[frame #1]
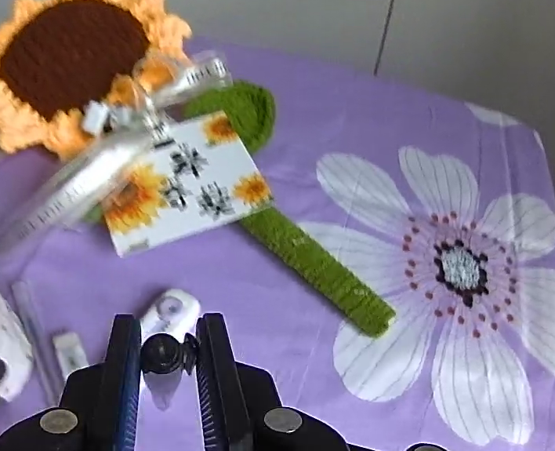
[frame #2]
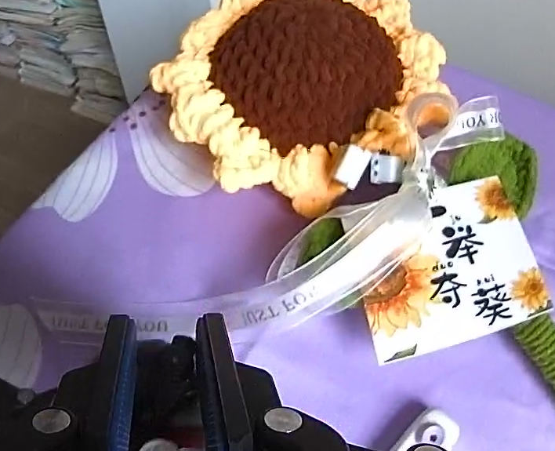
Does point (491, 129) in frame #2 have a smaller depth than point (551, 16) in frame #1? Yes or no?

Yes

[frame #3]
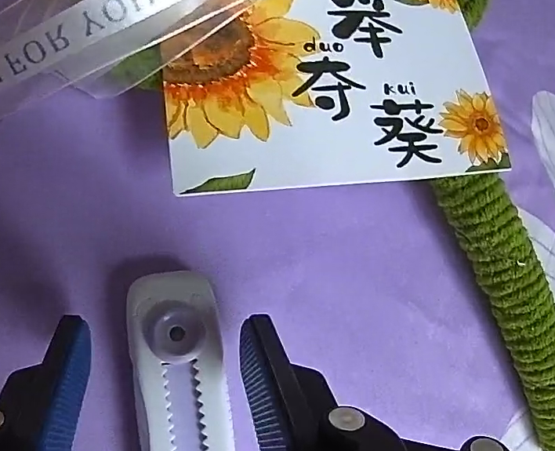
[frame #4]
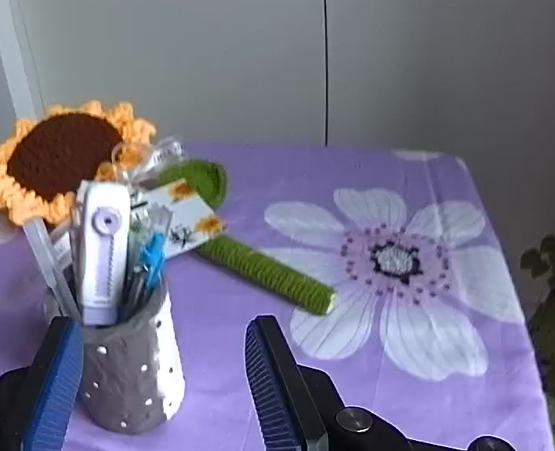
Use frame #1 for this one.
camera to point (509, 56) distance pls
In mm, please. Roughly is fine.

636

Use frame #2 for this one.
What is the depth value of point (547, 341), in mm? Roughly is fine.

239

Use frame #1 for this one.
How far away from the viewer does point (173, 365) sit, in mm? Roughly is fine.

123

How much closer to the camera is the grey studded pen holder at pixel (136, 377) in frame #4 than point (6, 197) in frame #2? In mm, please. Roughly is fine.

731

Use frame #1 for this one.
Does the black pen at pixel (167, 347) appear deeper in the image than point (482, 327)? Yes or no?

No

